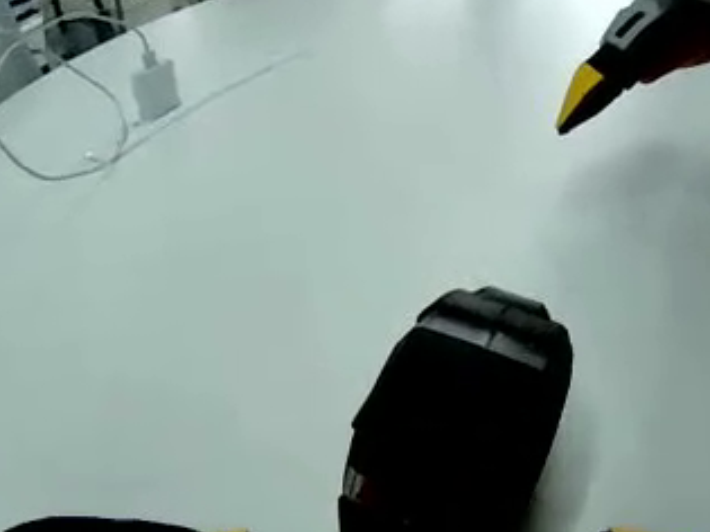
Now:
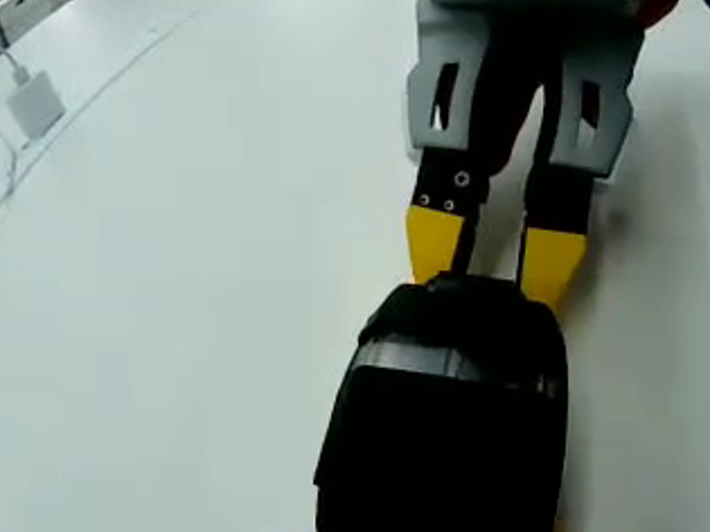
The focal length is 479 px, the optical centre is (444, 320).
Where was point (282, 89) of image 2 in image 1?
[387, 131]
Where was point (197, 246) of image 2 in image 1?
[285, 243]
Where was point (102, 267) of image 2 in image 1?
[195, 239]
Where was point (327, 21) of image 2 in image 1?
[437, 81]
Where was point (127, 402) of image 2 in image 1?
[190, 352]
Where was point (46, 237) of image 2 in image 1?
[146, 202]
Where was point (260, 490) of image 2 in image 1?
[289, 450]
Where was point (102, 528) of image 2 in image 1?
[132, 449]
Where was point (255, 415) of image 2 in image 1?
[303, 389]
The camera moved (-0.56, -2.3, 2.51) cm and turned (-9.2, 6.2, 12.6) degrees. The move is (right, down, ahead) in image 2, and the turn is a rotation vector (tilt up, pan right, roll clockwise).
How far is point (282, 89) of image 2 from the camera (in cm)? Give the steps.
Match in image 1: (387, 131)
Lens distortion: too large to triangulate
Estimated depth ≈ 29.3 cm
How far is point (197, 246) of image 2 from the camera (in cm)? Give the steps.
Match in image 1: (285, 243)
Lens distortion: too large to triangulate
Estimated depth ≈ 21.6 cm
